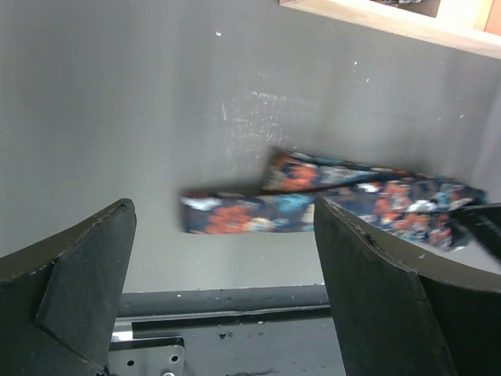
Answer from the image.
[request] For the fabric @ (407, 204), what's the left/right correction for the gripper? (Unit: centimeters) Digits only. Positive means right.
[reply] 18.2
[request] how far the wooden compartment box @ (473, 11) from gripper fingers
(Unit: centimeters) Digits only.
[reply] 34.3
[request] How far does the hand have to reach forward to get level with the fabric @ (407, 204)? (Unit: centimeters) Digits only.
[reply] 10.9
